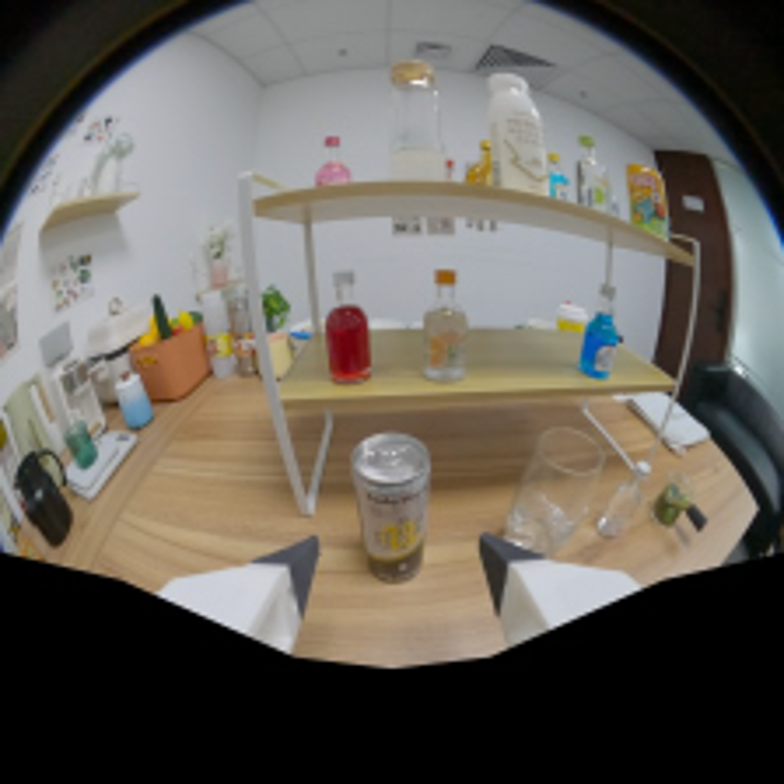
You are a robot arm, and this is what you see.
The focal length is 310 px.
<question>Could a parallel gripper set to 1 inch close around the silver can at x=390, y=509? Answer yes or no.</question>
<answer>No</answer>
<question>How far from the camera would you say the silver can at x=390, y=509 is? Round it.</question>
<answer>About 0.20 meters</answer>
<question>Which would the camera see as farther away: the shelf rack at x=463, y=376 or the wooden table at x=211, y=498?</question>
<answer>The wooden table</answer>
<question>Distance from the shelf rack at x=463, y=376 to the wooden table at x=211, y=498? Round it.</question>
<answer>About 0.36 meters</answer>
